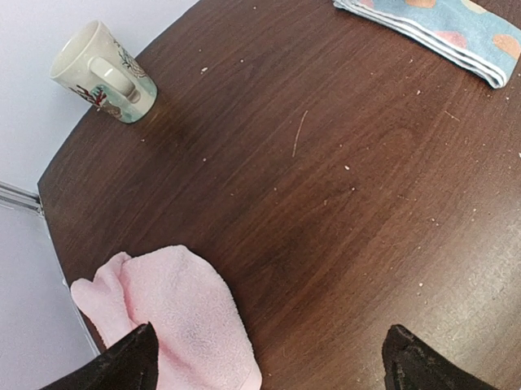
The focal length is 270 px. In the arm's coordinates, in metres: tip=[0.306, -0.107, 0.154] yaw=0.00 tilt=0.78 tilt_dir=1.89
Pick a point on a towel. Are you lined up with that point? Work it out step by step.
Towel: pixel (168, 288)
Where the gripper would land if it went straight down: (318, 312)
Gap right in the image: about -0.143 m
Gap up in the image: about 0.017 m
Image right, in the arm's axes = (cos(yaw), sin(yaw)) = (cos(0.00), sin(0.00)) = (1.000, 0.000)
Image up, in the arm's axes = (-sin(yaw), cos(yaw)) = (0.000, 1.000)
Move = gap right * image right + gap up * image up = -0.143 * (1.000, 0.000) + 0.017 * (0.000, 1.000) = (-0.143, 0.017) m
Goal = tip + move = (0.306, -0.107) + (-0.143, 0.017) = (0.163, -0.090) m
Length of the move = sqrt((-0.143)^2 + 0.017^2) = 0.144 m
Lined up (within 0.02 m)? 0.144 >= 0.02, so no
